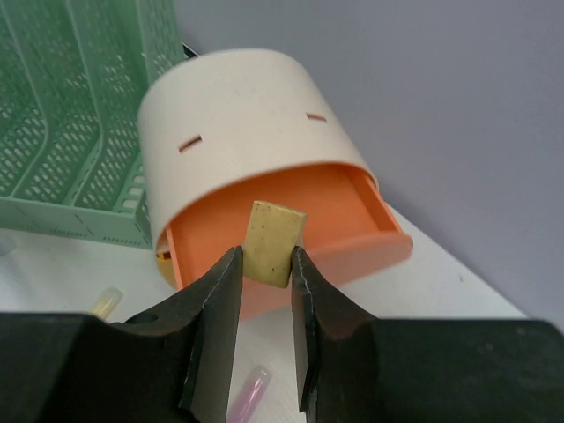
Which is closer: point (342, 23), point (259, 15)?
Point (342, 23)
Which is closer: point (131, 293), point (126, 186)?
Point (131, 293)
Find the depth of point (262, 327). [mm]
449 mm
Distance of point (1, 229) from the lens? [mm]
504 mm
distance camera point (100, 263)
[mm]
484 mm
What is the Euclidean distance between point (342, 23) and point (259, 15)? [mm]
170 mm
